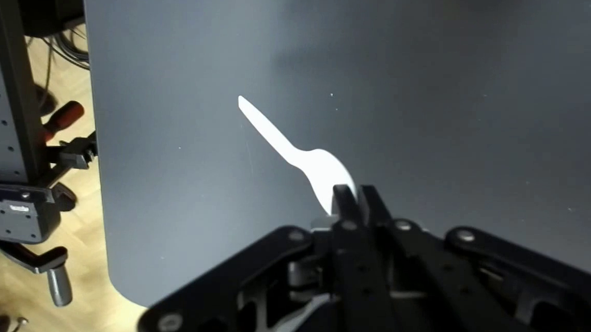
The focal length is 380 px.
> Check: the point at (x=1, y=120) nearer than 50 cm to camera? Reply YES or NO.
YES
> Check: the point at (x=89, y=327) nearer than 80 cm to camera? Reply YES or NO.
NO
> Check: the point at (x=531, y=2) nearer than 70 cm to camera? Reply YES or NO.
YES
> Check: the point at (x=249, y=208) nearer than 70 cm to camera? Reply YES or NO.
YES
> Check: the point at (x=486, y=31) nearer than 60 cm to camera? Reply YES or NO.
YES
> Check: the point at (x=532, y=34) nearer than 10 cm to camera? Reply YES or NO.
NO
